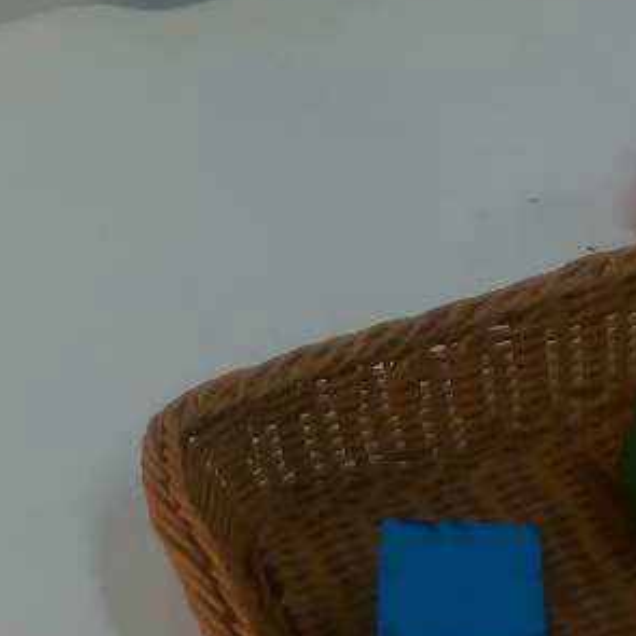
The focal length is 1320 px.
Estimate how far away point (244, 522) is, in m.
0.477
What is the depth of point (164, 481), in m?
0.433
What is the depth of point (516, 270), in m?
0.581
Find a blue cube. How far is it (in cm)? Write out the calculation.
Position in the image: (464, 611)
Edges: (378, 626), (547, 632)
Size in the image = √((547 − 378)² + (632 − 626)²) = 169 px
True size ≈ 4.9 cm
Distance from the camera = focal length × true size ÷ size in the image = 1320 × 4.9 ÷ 169 = 38.3 cm
